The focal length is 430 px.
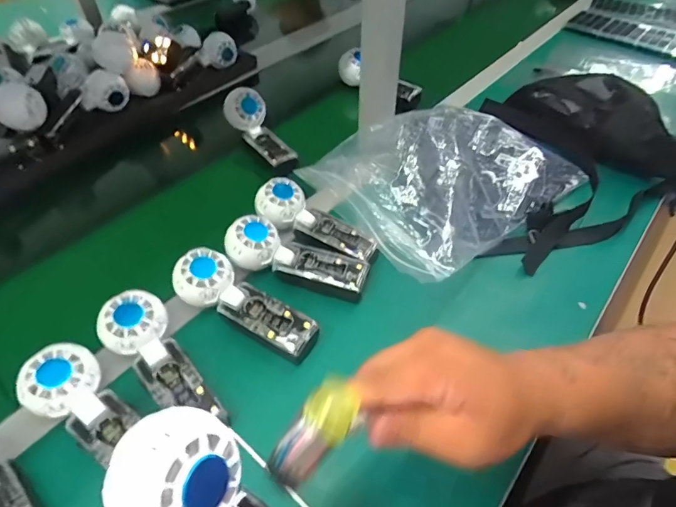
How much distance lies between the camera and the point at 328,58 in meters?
1.272

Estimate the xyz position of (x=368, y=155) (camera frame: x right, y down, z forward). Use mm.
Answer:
(43, -136, 598)

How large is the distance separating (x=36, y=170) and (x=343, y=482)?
63.6 cm

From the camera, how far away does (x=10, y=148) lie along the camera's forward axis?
62.4 cm

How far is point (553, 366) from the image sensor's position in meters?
0.303

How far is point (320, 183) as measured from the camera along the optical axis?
0.569m

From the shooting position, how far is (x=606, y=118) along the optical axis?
630 mm

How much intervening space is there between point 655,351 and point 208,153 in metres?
0.855

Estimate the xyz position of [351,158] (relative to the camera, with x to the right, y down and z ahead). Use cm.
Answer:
(1.8, -13.2, 59.7)

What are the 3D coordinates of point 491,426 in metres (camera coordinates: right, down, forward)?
(0.090, 0.102, 0.252)

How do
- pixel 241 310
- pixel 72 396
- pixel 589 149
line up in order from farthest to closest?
1. pixel 589 149
2. pixel 241 310
3. pixel 72 396

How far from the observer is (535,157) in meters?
0.632

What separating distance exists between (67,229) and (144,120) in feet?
0.807

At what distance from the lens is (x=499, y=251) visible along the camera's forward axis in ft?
1.788

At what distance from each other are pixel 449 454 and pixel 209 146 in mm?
838

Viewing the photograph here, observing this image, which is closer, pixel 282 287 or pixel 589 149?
pixel 282 287

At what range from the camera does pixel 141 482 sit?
19.5 centimetres

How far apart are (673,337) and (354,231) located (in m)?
0.330

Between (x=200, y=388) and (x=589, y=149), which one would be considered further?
(x=589, y=149)

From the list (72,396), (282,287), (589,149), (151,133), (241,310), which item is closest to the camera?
(72,396)

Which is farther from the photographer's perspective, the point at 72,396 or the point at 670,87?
the point at 670,87

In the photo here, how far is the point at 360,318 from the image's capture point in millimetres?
495

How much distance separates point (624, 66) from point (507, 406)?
926 mm
